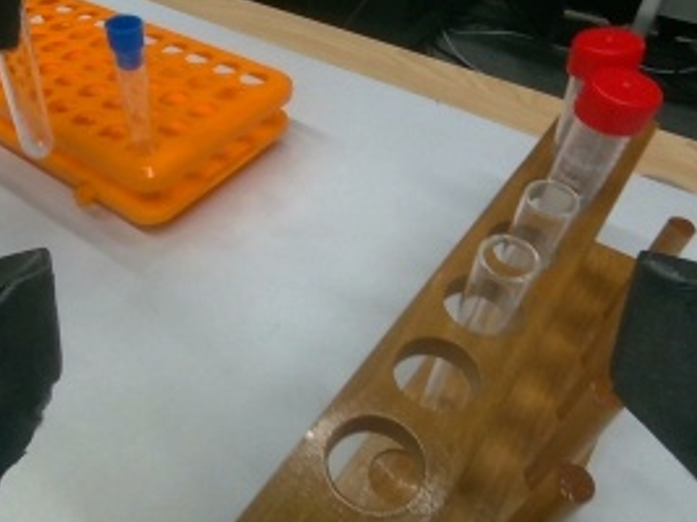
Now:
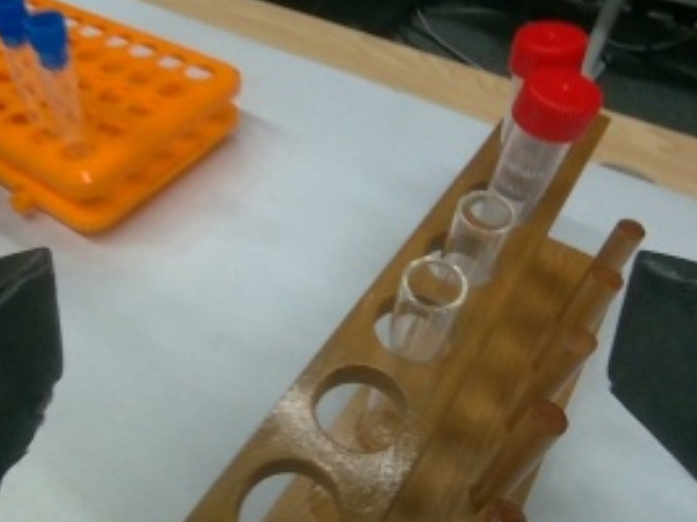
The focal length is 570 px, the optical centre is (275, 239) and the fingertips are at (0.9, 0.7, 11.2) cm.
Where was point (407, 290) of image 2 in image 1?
[482, 264]
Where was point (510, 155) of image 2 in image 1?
[569, 149]
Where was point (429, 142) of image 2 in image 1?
[470, 151]
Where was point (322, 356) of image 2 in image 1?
[396, 328]
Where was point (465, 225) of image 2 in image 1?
[532, 210]
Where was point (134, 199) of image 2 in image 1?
[191, 196]
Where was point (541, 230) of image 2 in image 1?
[595, 226]
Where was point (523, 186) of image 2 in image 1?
[580, 180]
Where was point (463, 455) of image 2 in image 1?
[516, 440]
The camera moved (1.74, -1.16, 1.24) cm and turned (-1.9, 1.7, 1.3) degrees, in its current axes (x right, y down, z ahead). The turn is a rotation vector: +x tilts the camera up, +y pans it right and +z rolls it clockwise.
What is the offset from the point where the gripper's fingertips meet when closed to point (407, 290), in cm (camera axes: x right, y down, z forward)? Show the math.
Match in image 1: (482, 264)
Lens distortion: small
With the camera's turn undone = (482, 264) rotated by (1.9, -1.7, -1.3) degrees = (463, 240)
Disparity in x = 463 − 407 = 56 px
Pixels from centre = 463 − 275 = 188 px
Depth = (focal length × move right − pixels from centre × move ahead) / disparity = (570 × 1.74 − 188 × 1.24) / 56 = (991.8 − 233.12) / 56 = 758.68 / 56 = 13.5 cm
Right of the camera = (x − centre x) × depth / focal length = (407 − 275) × 13.5 / 570 = 3.1 cm
Down from the camera = (y − centre y) × depth / focal length = (290 − 239) × 13.5 / 570 = 1.2 cm
Offset = (right, down, depth) − fingertips = (3.1, 1.2, 13.5) − (0.9, 0.7, 11.2) = (2.2, 0.5, 2.3) cm
Would closing now pinch that exact spot? no
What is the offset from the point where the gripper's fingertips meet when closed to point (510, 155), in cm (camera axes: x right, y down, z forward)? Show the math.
Match in image 1: (569, 149)
Lens distortion: small
With the camera's turn undone = (569, 149) rotated by (1.9, -1.7, -1.3) degrees = (547, 125)
Disparity in x = 547 − 510 = 37 px
Pixels from centre = 547 − 275 = 272 px
Depth = (focal length × move right − pixels from centre × move ahead) / disparity = (570 × 1.74 − 272 × 1.24) / 37 = (991.8 − 337.28) / 37 = 654.52 / 37 = 17.7 cm
Right of the camera = (x − centre x) × depth / focal length = (510 − 275) × 17.7 / 570 = 7.3 cm
Down from the camera = (y − centre y) × depth / focal length = (155 − 239) × 17.7 / 570 = -2.6 cm
Offset = (right, down, depth) − fingertips = (7.3, -2.6, 17.7) − (0.9, 0.7, 11.2) = (6.4, -3.3, 6.5) cm
Would closing now pinch that exact spot? no
